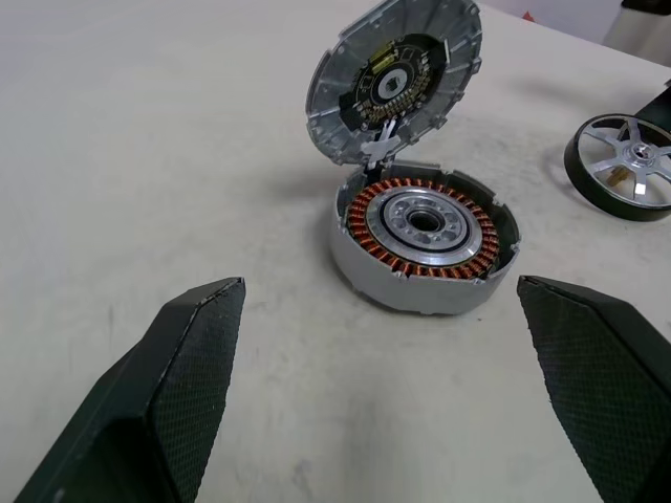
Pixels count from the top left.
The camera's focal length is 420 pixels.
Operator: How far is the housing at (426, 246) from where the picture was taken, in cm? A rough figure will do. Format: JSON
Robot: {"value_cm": 17}
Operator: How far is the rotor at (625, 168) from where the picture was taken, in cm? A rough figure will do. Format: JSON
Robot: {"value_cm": 27}
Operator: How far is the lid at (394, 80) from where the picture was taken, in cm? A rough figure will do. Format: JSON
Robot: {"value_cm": 16}
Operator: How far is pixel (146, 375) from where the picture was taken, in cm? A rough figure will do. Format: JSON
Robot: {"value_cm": 6}
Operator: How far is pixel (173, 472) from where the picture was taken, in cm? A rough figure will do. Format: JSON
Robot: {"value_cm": 6}
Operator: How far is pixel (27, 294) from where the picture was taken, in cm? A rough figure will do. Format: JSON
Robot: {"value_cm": 16}
